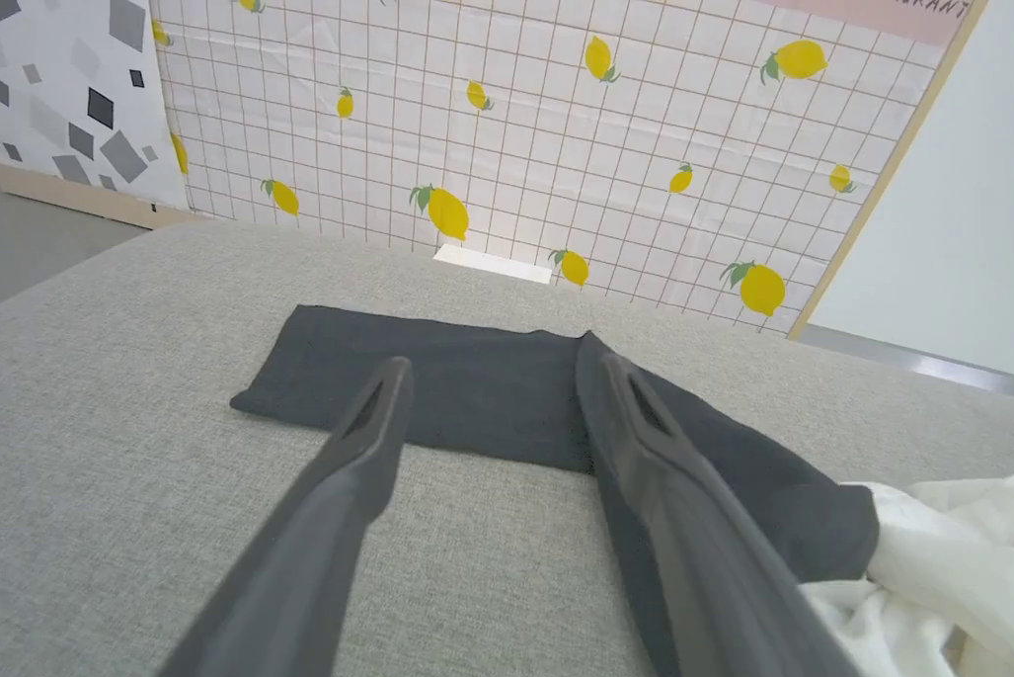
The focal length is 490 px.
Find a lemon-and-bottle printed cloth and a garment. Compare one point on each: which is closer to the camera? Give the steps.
Lemon-and-bottle printed cloth: pixel (640, 144), depth ≈ 80.0 cm
Garment: pixel (495, 377), depth ≈ 29.5 cm
Depths: 29.5 < 80.0
Answer: garment
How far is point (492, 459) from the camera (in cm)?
24.4
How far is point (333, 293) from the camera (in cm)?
35.7
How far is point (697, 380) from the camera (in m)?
0.327
